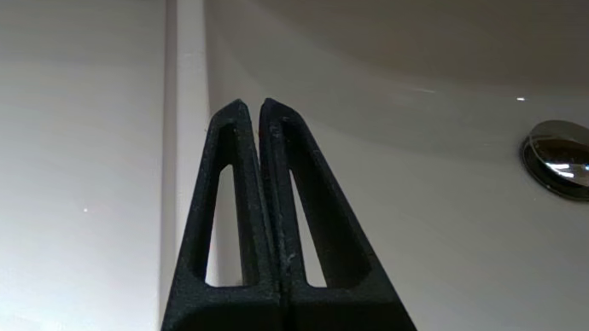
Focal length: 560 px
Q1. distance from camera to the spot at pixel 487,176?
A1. Maybe 446mm.

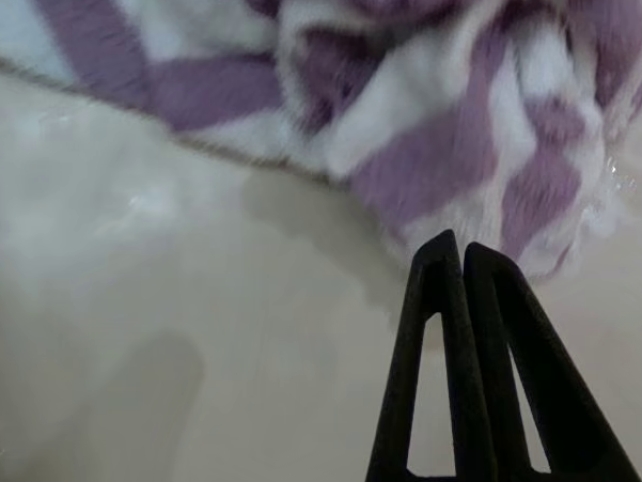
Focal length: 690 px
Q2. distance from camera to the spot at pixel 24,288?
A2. Maybe 253mm.

